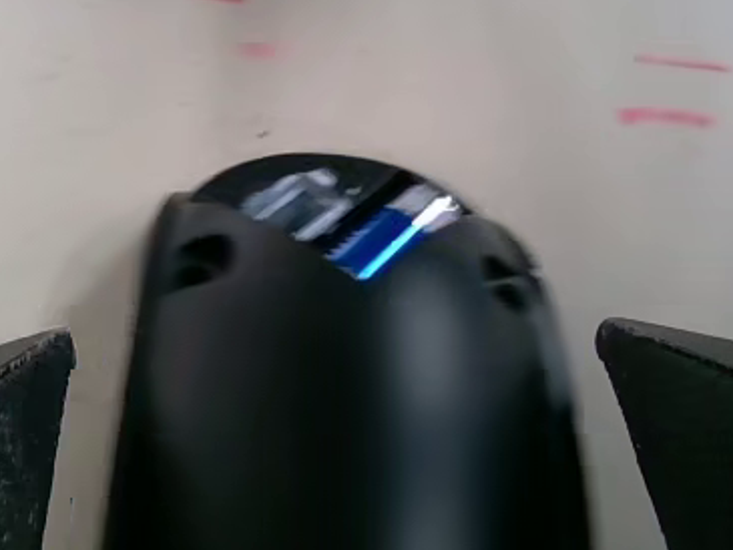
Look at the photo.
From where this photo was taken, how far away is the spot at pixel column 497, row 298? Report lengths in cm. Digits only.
11.5

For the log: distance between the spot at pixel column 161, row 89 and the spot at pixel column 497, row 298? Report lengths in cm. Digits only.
8.8

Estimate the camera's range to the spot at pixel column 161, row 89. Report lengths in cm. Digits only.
16.2

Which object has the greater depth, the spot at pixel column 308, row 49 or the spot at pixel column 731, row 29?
spot at pixel column 731, row 29

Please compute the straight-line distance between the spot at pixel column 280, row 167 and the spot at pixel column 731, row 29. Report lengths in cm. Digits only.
14.2

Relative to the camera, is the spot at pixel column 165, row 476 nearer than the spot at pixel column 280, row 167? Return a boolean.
true

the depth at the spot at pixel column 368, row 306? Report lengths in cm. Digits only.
10.8

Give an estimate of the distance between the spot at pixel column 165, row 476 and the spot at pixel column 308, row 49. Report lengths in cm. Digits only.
11.8

